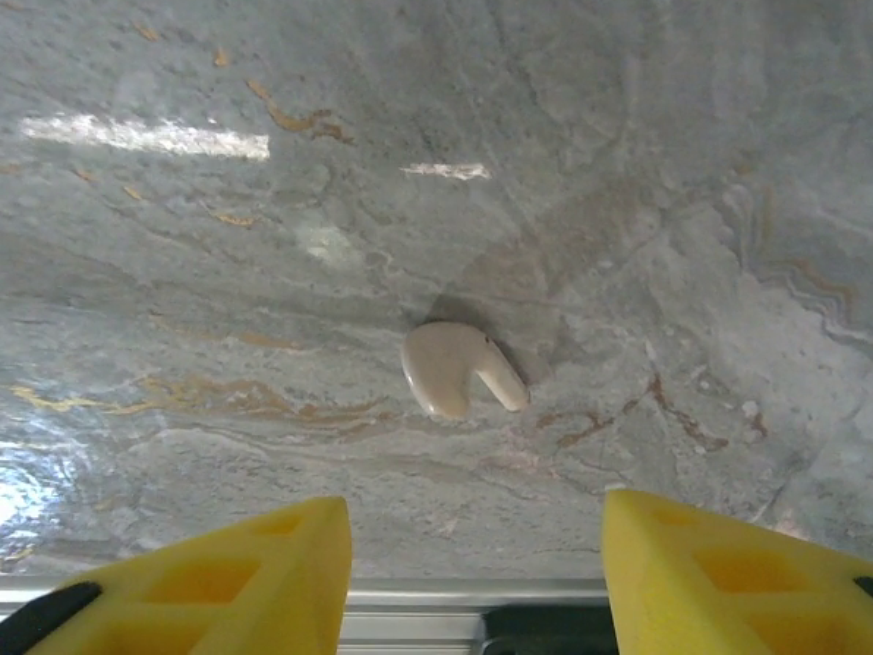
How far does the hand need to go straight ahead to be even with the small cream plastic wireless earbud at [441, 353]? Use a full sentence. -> Along the tool axis, the small cream plastic wireless earbud at [441, 353] sits beyond the tool tip by 2.5 cm.
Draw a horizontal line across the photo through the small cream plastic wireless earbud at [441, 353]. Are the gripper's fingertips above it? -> No.
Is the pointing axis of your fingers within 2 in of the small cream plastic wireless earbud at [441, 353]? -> Yes.
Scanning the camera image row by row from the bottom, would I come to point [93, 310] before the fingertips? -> No.
